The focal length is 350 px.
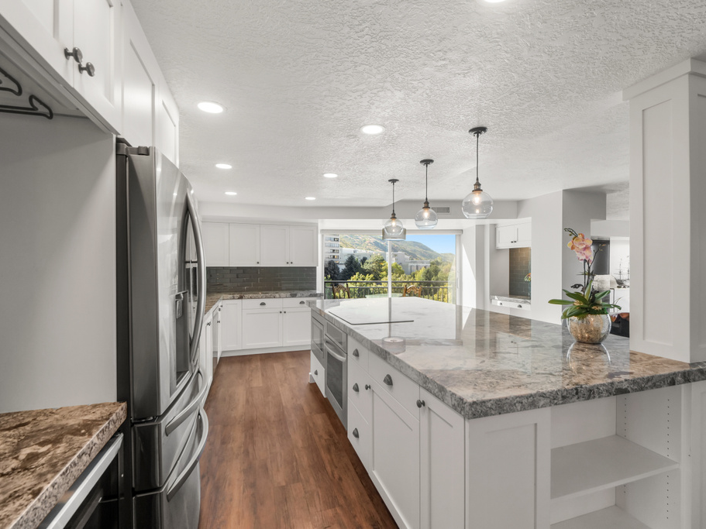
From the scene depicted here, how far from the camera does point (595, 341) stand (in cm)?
179

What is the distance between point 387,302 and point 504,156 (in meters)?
1.77

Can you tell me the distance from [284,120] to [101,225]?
148cm

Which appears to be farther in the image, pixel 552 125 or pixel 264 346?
pixel 264 346

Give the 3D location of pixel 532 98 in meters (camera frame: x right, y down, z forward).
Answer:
(1.01, -0.93, 1.97)

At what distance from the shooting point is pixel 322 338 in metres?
3.19

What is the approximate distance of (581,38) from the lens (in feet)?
4.63

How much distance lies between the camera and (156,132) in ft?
5.25

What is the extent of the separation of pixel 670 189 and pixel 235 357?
5046mm

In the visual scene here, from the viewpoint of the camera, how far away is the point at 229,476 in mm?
2162

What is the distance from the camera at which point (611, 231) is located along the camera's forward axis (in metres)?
5.07

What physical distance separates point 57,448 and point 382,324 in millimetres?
1717

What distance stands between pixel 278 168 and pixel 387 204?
232 centimetres

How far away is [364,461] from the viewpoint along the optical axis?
2.04 metres

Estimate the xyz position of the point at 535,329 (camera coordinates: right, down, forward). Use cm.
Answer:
(115, 41, 221)

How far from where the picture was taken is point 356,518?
1781 mm

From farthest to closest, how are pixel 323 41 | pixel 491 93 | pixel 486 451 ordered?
1. pixel 491 93
2. pixel 323 41
3. pixel 486 451

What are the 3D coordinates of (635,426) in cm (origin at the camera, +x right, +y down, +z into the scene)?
(128, 73, 157)

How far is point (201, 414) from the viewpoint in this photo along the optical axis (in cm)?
178

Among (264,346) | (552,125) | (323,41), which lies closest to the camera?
(323,41)

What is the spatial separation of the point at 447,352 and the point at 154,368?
1.17 meters

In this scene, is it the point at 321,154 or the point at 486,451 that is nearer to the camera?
the point at 486,451
